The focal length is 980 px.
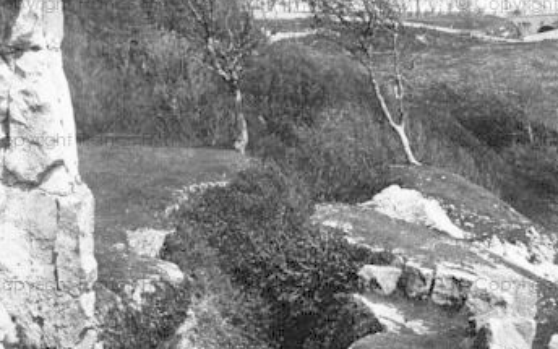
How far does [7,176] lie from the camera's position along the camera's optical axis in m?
14.8

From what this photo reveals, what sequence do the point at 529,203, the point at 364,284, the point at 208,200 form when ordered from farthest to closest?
the point at 529,203, the point at 208,200, the point at 364,284

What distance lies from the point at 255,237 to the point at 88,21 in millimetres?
20839

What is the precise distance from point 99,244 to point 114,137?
12.8 m

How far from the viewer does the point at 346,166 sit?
102 feet

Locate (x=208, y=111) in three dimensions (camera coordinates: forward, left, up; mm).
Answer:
(36496, 2610, 2351)

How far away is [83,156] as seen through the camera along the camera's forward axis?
1106 inches

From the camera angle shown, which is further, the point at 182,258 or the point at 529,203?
the point at 529,203

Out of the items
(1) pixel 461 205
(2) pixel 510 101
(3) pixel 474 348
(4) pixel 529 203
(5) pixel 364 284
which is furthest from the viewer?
(2) pixel 510 101

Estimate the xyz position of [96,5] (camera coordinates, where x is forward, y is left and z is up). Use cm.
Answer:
(4119, 760, 705)

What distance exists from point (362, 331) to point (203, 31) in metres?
17.6

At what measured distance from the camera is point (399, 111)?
3793cm

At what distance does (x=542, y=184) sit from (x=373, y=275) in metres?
20.1

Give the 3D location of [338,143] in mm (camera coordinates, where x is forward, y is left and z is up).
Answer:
(34046, -2064, 1074)

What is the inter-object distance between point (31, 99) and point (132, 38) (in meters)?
25.7

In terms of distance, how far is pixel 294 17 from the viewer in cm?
6153

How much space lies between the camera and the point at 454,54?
180 ft

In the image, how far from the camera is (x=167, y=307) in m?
18.4

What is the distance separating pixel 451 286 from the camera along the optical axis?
64.1 feet

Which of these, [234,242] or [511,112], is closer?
[234,242]

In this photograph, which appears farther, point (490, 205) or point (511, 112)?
point (511, 112)

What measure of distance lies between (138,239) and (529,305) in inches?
332

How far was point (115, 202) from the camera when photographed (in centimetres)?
2351
